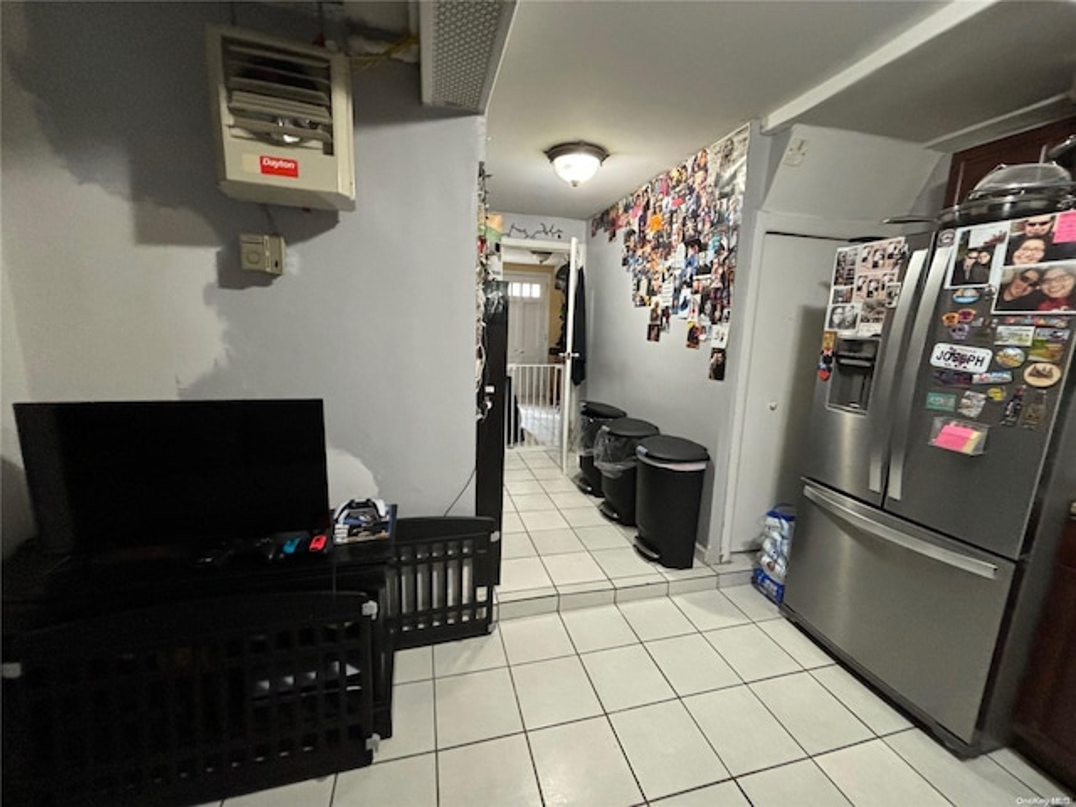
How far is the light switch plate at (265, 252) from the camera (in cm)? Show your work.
Endpoints: (239, 255), (285, 255)
Physical size ≈ 15.9 cm
Apparent size = 285 - 239 = 46 px
Focal length ≈ 430 px
Distance from the camera = focal length · physical size / apparent size = 430 · 15.9 / 46 = 148.6 cm
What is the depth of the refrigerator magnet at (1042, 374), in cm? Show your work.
Endpoints: (1023, 374), (1061, 374)
Physical size ≈ 11.1 cm
Apparent size = 1061 - 1023 = 38 px
Distance from the camera = focal length · physical size / apparent size = 430 · 11.1 / 38 = 125.6 cm
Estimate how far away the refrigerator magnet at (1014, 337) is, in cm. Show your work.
Endpoints: (995, 334), (1033, 337)
Physical size ≈ 11.8 cm
Apparent size = √((1033 - 995)² + (337 - 334)²) = 38 px
Distance from the camera = focal length · physical size / apparent size = 430 · 11.8 / 38 = 133.5 cm
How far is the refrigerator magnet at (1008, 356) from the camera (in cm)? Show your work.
Endpoints: (994, 358), (1025, 358)
Physical size ≈ 9.6 cm
Apparent size = 1025 - 994 = 31 px
Distance from the camera = focal length · physical size / apparent size = 430 · 9.6 / 31 = 133.2 cm
